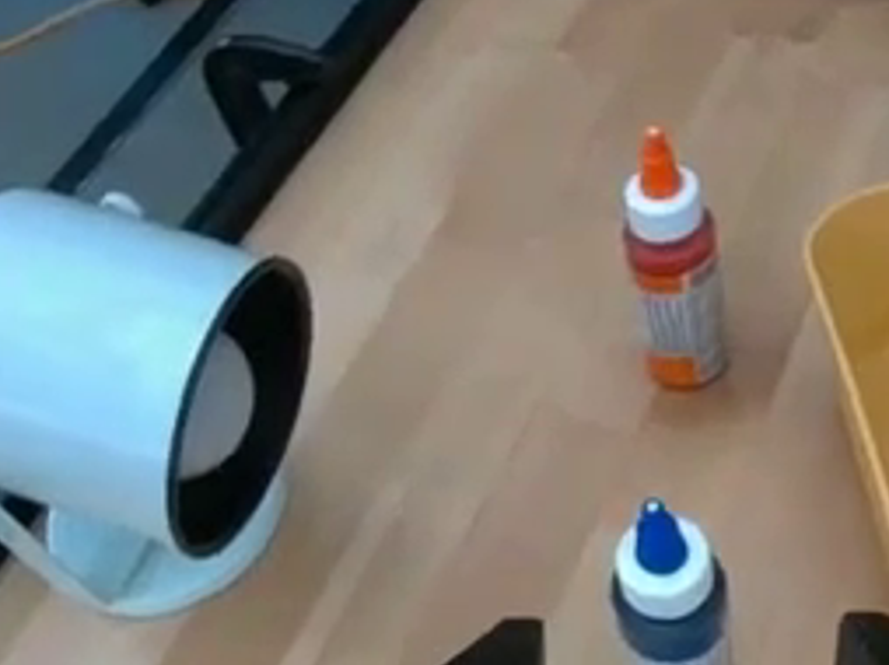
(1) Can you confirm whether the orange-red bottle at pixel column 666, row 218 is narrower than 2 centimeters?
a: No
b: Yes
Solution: a
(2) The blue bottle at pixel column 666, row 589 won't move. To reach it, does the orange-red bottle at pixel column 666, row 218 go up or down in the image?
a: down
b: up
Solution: a
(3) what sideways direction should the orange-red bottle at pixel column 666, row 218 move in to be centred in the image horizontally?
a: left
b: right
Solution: a
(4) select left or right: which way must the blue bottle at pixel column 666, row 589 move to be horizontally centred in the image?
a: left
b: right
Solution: a
